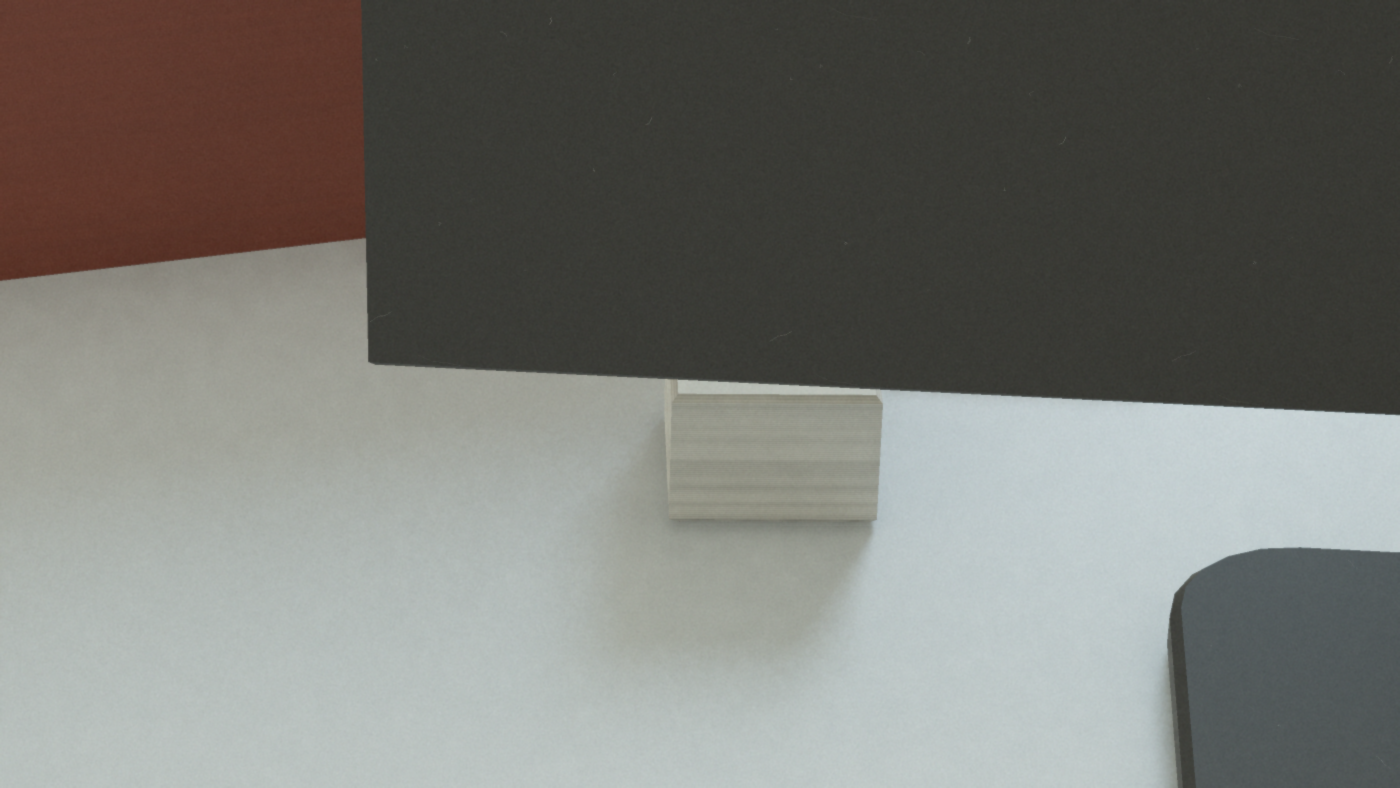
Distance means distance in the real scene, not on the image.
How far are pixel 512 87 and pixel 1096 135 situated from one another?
0.302 ft

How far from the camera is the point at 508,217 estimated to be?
647 mm

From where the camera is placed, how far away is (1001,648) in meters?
0.756

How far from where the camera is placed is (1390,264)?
25.29 inches

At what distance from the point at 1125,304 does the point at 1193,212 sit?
0.020 meters

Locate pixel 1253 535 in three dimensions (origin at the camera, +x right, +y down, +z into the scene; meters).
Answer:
(0.109, 0.028, 0.793)

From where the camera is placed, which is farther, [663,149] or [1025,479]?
[1025,479]

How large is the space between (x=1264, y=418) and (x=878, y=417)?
3.83 inches

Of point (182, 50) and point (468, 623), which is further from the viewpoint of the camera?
point (182, 50)

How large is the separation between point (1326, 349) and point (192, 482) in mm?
253

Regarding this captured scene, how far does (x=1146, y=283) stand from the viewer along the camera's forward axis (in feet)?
2.121

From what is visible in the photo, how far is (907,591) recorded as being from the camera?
77.2 centimetres

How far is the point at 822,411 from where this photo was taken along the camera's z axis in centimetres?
78.0

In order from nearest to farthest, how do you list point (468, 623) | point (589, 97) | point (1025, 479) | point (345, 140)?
point (589, 97), point (468, 623), point (1025, 479), point (345, 140)

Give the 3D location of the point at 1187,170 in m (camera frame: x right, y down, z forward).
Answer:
(0.077, -0.035, 0.636)

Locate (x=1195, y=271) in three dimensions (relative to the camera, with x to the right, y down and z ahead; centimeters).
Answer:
(7.9, -2.0, 64.5)

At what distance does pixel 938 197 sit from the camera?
2.103ft

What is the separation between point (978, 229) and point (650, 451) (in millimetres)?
184

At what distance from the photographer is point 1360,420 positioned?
0.833 m

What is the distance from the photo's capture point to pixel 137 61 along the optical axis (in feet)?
2.808

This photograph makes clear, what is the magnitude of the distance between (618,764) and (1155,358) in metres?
0.132

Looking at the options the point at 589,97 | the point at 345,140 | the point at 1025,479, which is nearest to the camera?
the point at 589,97
